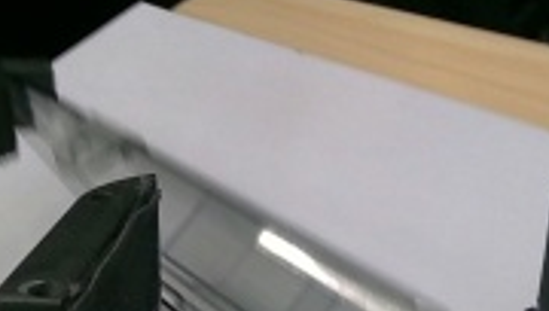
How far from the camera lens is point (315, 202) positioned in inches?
14.22

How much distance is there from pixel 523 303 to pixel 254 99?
22.8 cm

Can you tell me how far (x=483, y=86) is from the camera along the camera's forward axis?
0.43 metres

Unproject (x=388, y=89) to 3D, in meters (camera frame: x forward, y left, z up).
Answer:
(0.416, -0.072, 0.041)

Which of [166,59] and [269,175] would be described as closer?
[269,175]

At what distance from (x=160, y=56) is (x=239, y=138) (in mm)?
142

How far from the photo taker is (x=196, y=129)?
44.0 cm

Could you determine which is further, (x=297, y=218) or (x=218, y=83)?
(x=218, y=83)

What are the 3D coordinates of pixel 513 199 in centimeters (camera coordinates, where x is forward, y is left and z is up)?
(32.6, -11.9, -2.2)

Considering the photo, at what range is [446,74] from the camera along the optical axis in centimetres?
44.7

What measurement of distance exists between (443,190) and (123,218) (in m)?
0.28

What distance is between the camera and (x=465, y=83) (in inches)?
17.11

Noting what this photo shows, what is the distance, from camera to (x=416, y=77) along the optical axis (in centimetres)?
45.2

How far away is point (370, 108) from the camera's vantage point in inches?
16.05

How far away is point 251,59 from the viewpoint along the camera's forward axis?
1.591 ft

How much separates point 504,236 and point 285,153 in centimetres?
14.0

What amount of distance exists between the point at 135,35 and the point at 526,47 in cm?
31.1

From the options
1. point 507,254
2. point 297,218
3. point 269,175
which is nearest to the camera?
point 507,254

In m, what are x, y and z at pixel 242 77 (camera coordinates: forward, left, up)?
(0.470, 0.023, 0.055)

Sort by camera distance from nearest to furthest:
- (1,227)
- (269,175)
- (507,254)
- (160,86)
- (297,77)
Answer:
(507,254), (269,175), (1,227), (297,77), (160,86)

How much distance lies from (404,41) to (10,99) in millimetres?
341

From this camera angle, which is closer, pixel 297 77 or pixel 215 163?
pixel 215 163

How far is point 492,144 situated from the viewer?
0.36 m
